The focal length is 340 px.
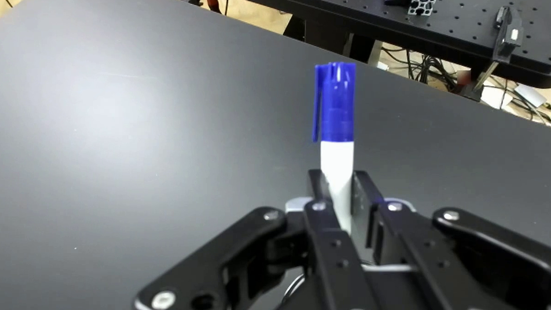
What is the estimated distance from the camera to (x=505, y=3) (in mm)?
468

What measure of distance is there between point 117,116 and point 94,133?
0.03 m

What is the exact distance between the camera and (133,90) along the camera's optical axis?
17.08 inches

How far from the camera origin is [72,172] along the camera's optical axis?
1.243 ft

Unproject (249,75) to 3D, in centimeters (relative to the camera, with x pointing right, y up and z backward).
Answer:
(-3.3, 10.2, -43.3)

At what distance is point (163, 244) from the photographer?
33.2 centimetres

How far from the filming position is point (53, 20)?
513mm

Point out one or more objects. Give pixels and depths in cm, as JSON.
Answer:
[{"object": "slim white-and-blue marker", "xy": [336, 146], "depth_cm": 16.4}]

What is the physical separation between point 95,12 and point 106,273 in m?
0.40

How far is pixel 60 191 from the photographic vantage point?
0.37 m

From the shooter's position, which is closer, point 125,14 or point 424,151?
point 424,151

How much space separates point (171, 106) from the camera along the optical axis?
417 mm

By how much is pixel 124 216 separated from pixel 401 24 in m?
0.42

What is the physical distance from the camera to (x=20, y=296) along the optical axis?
1.038 feet

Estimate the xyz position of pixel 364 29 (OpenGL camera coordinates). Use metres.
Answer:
(0.131, 0.184, -0.494)

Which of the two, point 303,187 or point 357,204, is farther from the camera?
point 303,187

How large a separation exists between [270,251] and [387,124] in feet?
0.99

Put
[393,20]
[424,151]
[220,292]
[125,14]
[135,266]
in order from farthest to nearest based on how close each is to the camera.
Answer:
[125,14]
[393,20]
[424,151]
[135,266]
[220,292]
